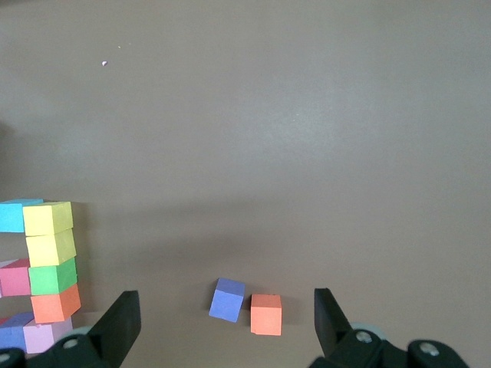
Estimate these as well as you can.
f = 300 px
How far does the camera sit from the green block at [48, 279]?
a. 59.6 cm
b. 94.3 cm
a. 59.6 cm
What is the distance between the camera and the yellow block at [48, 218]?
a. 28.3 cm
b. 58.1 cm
b. 58.1 cm
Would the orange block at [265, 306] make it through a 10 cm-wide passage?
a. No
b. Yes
b. Yes
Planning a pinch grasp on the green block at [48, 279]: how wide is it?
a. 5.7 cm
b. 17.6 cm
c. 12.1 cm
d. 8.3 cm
a. 5.7 cm
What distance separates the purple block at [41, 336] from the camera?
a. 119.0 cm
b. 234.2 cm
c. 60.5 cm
c. 60.5 cm
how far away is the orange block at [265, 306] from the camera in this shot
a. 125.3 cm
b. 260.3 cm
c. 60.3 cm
c. 60.3 cm
